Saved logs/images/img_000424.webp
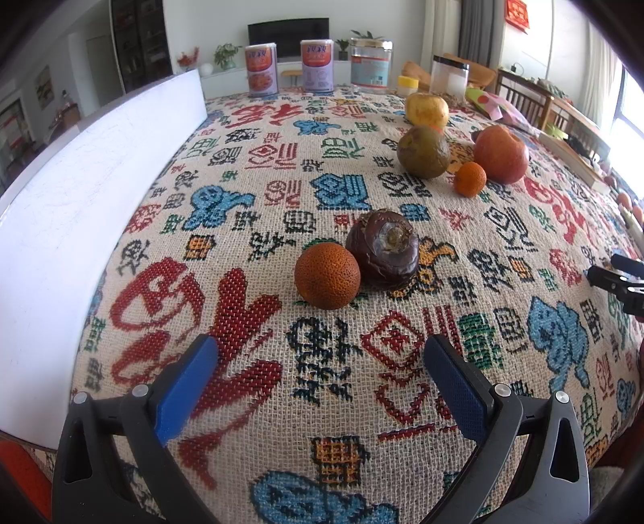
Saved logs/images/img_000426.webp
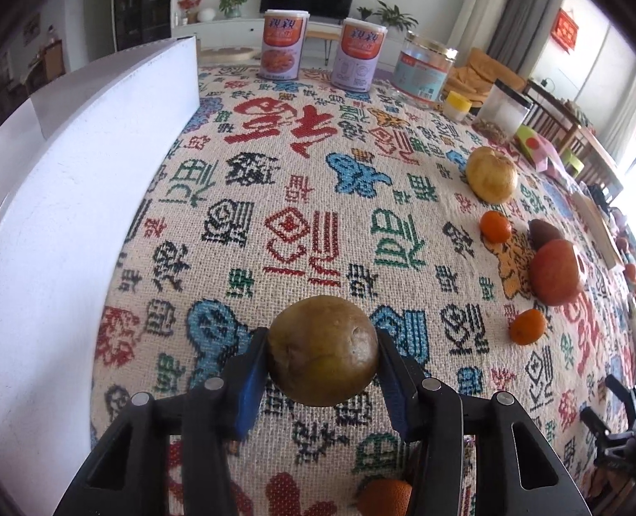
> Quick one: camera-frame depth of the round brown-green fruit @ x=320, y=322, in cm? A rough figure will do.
About 9 centimetres
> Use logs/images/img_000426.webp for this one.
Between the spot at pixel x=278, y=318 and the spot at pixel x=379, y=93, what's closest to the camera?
The spot at pixel x=278, y=318
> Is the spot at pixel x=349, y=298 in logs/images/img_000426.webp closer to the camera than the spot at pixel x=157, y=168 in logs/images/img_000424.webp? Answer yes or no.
Yes
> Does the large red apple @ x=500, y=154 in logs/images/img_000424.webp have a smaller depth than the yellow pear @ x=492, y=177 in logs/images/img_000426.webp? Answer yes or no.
Yes
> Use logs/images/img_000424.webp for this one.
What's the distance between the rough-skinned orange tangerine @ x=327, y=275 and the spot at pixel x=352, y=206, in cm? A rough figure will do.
About 9 centimetres
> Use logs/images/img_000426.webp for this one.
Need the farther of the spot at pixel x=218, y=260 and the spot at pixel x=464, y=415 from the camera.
The spot at pixel x=218, y=260
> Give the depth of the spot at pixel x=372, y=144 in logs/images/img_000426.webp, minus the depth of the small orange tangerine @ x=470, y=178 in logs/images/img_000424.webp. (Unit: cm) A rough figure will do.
9 centimetres
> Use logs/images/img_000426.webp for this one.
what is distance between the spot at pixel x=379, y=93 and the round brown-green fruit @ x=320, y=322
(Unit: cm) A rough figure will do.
About 41 centimetres
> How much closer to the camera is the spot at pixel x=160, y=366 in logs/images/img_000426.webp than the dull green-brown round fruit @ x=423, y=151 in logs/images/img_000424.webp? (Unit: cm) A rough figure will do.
6 centimetres
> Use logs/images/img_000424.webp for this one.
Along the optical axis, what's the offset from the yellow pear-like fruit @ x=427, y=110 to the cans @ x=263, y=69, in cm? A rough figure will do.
About 11 centimetres
